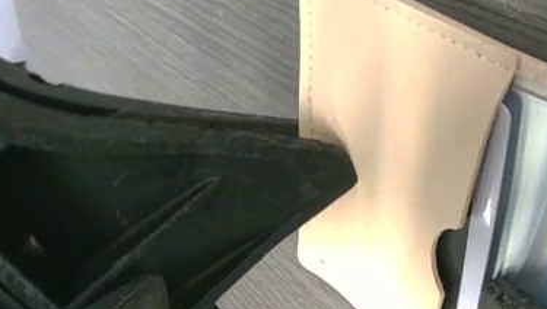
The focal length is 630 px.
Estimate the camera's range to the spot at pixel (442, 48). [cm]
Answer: 12.6 cm
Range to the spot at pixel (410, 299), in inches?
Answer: 6.4 in
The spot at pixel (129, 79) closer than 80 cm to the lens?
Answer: Yes
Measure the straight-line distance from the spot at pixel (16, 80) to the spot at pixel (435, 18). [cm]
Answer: 10.0 cm
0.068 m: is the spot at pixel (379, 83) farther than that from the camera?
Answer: Yes
